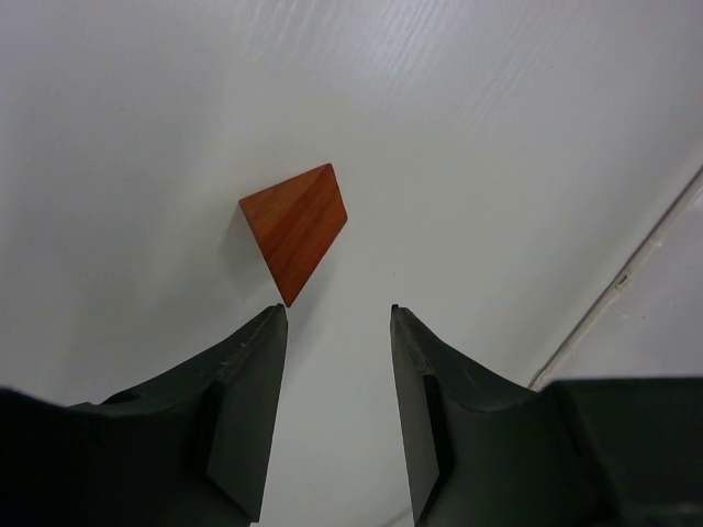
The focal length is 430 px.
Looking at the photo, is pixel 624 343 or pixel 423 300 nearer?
pixel 423 300

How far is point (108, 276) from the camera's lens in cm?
16.8

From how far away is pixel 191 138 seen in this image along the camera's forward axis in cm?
15.6

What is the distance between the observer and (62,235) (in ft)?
0.505

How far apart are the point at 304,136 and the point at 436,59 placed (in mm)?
64

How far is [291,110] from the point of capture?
0.165 metres

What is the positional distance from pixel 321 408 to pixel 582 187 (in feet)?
0.659

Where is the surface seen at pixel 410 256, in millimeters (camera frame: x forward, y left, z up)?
(224, -28, 4)

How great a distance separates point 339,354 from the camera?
0.779 feet

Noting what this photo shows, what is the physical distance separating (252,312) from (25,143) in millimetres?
106

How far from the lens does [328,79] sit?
0.165m

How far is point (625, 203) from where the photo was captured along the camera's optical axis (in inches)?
10.71

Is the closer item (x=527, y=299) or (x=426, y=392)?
(x=426, y=392)

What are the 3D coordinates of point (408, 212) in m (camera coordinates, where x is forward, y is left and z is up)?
(0.209, -0.025, 0.025)

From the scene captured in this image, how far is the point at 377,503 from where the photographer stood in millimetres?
330

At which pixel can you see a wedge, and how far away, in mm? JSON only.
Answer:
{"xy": [294, 225], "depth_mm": 159}

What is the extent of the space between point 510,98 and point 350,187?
0.285 ft

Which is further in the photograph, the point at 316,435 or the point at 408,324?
the point at 316,435
